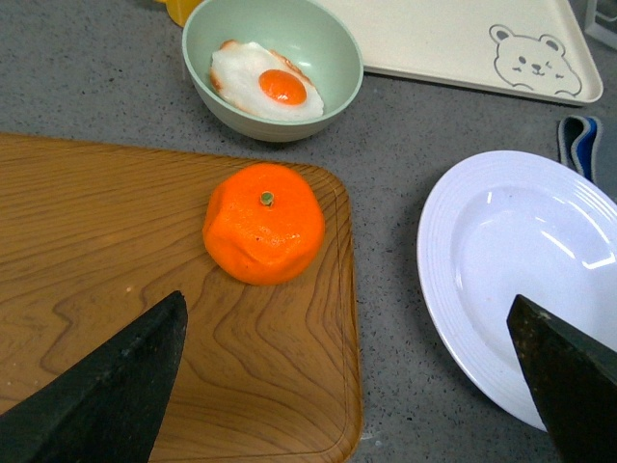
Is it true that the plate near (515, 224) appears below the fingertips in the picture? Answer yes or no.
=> no
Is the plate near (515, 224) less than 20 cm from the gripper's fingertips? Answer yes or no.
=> no
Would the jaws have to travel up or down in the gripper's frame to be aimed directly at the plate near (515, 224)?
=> down
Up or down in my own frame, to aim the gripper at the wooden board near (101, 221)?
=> down
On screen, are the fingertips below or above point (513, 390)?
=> above
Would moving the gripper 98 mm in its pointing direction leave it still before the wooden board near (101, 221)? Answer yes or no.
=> yes
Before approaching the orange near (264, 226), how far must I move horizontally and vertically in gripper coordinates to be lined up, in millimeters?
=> left: 34 mm and down: 34 mm
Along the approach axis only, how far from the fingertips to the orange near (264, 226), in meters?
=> 0.108 m
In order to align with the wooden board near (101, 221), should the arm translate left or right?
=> left
